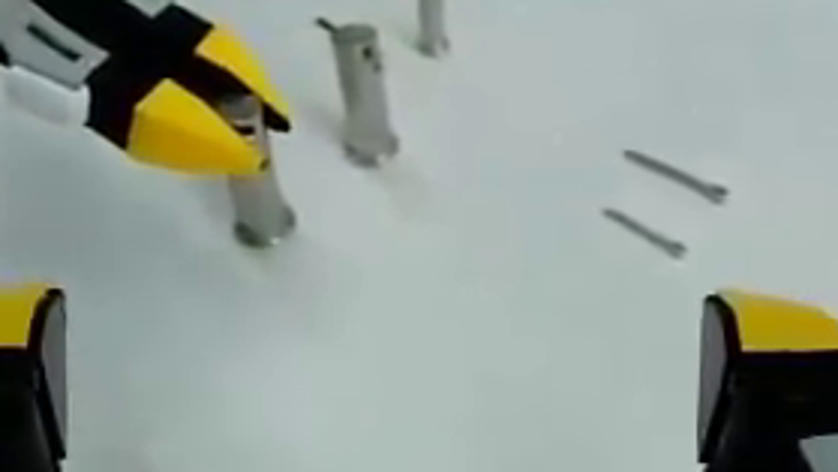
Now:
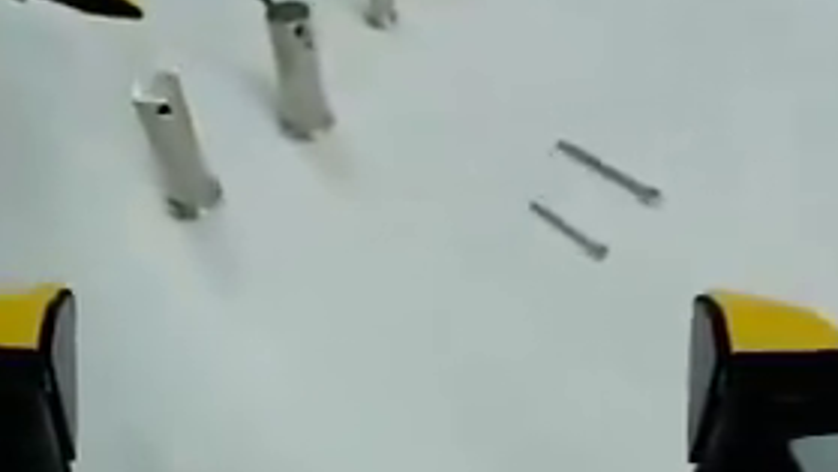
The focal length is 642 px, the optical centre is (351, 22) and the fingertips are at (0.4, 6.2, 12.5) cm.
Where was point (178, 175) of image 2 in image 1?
[249, 205]
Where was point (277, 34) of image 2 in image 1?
[344, 59]
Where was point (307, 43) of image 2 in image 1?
[375, 65]
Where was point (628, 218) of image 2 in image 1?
[700, 217]
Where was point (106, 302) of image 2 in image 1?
[180, 332]
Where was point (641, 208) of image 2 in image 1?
[711, 207]
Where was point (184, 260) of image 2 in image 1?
[254, 286]
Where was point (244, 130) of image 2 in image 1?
[311, 159]
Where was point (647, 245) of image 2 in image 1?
[721, 241]
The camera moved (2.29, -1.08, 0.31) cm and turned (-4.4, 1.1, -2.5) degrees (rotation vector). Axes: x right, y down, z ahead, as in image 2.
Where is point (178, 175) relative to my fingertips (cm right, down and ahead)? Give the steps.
Match in image 1: (249, 205)
Lens distortion: too large to triangulate
Depth ≈ 24.5 cm
Right of the camera ≈ -6.9 cm
Down from the camera ≈ 6.1 cm
Offset = (right, down, depth) − fingertips = (-6.9, 6.1, 24.5) − (0.4, 6.2, 12.5) = (-7.3, -0.1, 12.0) cm
Between the fingers? no
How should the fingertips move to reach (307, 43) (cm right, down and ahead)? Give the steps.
Match in image 1: (375, 65)
Lens distortion: small
Corrected for the turn = (375, 65) rotated by (4.4, -1.1, 2.5) degrees = (362, 16)
Disparity in x = 362 − 307 = 55 px
Pixels from centre = 362 − 351 = 11 px
Depth = (focal length × move right − pixels from centre × move ahead) ÷ disparity = (642 × 2.29 − 11 × 0.31) ÷ 55 = (1470.18 − 3.41) ÷ 55 = 1466.77 ÷ 55 = 26.7 cm
Right of the camera = (x − centre x) × depth ÷ focal length = (307 − 351) × 26.7 ÷ 642 = -1.8 cm
Down from the camera = (y − centre y) × depth ÷ focal length = (43 − 22) × 26.7 ÷ 642 = 0.9 cm
Offset = (right, down, depth) − fingertips = (-1.8, 0.9, 26.7) − (0.4, 6.2, 12.5) = (-2.2, -5.3, 14.2) cm
Between the fingers? no
